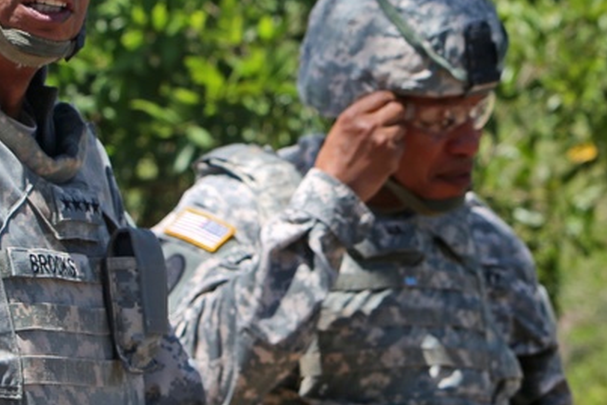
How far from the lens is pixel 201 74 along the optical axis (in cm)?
430

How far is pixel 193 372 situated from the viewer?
101 inches

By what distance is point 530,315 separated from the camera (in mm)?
3468

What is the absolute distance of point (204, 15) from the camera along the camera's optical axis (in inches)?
173

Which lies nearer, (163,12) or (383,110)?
(383,110)

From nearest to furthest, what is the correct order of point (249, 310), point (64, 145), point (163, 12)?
1. point (64, 145)
2. point (249, 310)
3. point (163, 12)

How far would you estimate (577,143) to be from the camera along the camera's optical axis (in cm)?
492

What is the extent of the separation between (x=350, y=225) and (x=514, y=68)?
1.96 meters

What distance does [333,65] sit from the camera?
3.30 meters

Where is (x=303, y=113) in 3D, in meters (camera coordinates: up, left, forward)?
(0.25, 0.00, 4.50)

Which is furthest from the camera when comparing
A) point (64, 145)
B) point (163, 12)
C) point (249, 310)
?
point (163, 12)

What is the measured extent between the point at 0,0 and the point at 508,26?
284cm

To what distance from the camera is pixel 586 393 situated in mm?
9827

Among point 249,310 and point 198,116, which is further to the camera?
point 198,116

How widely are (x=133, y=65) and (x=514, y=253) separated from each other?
1402mm

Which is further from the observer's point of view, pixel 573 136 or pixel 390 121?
pixel 573 136

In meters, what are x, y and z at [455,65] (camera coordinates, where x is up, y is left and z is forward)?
(0.27, -0.30, 3.17)

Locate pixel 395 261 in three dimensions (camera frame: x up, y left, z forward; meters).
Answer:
(-0.12, -0.19, 3.24)

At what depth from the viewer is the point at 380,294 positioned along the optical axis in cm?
322

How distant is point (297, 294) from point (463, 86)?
0.55m

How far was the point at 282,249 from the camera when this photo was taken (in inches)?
117

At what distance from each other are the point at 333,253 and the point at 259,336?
205mm

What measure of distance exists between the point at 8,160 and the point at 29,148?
5cm
